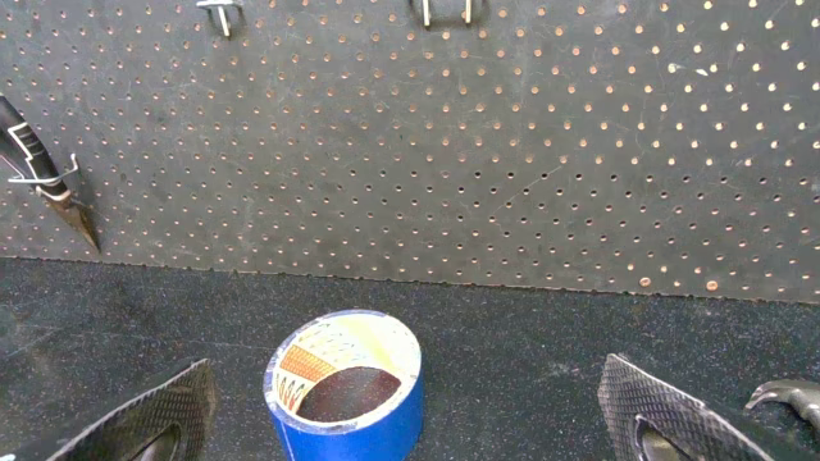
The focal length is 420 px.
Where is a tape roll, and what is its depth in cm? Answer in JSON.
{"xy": [328, 434], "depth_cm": 19.8}
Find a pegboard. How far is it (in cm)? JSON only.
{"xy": [565, 145], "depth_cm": 31.4}
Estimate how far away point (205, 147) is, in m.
0.369
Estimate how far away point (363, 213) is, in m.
0.369
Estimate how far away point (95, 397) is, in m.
0.291
